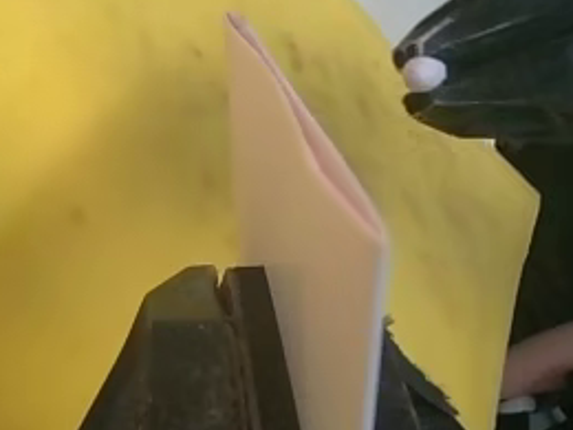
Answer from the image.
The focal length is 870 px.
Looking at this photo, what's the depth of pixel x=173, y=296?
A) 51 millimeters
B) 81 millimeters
B

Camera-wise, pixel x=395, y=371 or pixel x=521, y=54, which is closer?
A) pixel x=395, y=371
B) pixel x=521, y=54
A

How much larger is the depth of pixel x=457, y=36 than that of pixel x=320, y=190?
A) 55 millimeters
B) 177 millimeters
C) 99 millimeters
A

